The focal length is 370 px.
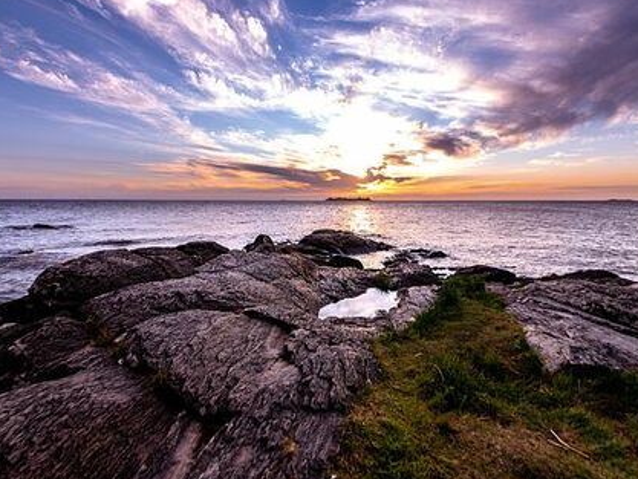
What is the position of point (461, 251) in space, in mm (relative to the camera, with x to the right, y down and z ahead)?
(17216, 1547, 44371)

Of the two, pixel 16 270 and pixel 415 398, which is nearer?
pixel 415 398

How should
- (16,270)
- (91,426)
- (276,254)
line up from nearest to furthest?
(91,426) → (276,254) → (16,270)

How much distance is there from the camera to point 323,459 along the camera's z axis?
4703 mm

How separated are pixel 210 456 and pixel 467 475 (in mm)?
3276

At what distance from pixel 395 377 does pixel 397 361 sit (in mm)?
749

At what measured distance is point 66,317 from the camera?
33.2 ft

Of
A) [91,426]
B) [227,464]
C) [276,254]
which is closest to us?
[227,464]

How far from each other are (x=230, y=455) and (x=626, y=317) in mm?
10875

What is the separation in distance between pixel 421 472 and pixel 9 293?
1080 inches

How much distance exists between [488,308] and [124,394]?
10.0 metres

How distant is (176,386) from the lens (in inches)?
265

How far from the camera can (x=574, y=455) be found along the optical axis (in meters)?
4.81

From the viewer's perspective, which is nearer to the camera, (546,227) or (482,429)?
(482,429)

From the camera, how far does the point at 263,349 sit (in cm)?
800

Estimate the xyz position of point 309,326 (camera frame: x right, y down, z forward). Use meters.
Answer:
(-0.22, 2.15, 9.07)

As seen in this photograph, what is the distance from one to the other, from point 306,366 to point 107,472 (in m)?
3.37

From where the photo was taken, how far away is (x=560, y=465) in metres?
4.51

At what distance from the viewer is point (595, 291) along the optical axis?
40.0 feet

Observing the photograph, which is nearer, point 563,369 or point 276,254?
point 563,369

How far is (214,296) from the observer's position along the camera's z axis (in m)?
11.9

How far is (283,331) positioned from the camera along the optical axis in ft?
29.7

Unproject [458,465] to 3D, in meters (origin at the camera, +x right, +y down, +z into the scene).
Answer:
(1.71, 2.78, 4.56)
